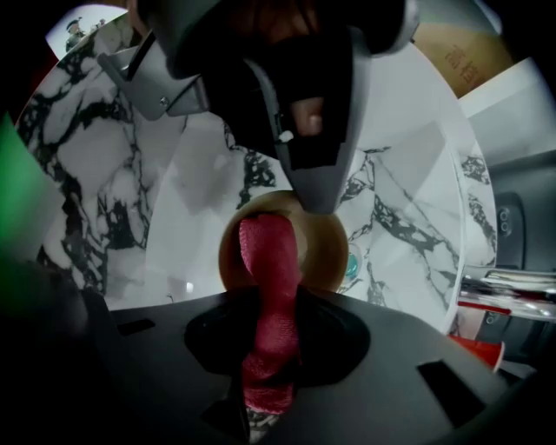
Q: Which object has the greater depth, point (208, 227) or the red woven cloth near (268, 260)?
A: point (208, 227)
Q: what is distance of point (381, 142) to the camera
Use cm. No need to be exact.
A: 16
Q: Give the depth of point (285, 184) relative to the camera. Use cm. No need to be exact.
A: 17
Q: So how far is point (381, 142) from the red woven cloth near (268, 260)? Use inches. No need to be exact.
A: 10
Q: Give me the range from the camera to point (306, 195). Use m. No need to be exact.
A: 0.08
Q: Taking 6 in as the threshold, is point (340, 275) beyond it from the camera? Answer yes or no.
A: no
